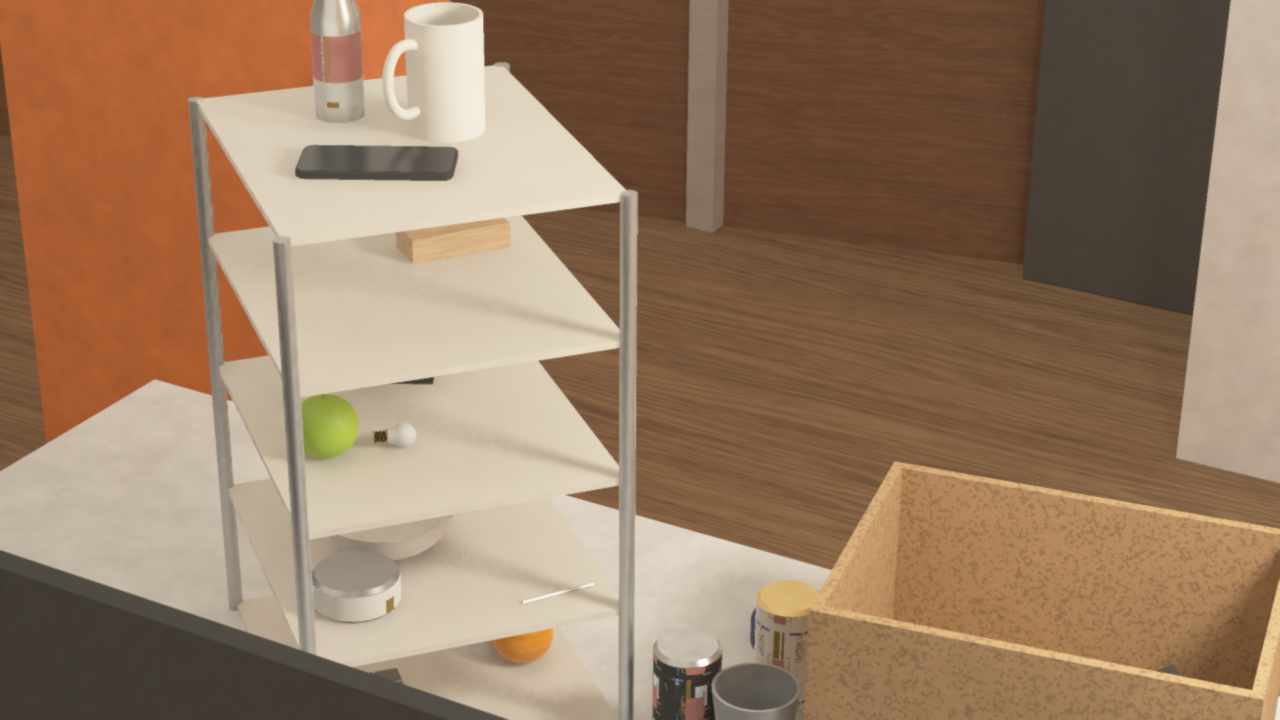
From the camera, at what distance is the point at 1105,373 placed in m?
4.835

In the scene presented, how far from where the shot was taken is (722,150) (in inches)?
213.65

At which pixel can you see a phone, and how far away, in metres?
(377, 163), 2.114 metres

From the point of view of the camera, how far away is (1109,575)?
2.335 m

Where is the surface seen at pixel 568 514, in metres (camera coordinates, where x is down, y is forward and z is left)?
(0.177, 2.722, 0.082)

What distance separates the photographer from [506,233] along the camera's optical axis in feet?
7.608

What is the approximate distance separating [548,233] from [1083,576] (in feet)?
10.615

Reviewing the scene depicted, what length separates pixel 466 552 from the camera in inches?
92.62

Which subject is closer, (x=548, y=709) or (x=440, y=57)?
(x=440, y=57)

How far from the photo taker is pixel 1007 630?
2402mm

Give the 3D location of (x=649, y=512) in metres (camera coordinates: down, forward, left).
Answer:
(0.277, 4.307, -0.017)

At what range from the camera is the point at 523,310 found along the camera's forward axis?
219.3 centimetres

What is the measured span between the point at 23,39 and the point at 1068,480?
82.25 inches

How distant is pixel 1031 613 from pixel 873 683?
1.023 ft

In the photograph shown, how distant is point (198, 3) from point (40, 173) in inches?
17.57

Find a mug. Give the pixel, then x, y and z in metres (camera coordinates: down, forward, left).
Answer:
(440,73), at (-0.261, 2.156, 0.181)

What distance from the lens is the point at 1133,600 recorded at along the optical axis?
2.338 meters

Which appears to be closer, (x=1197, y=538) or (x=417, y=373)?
(x=417, y=373)
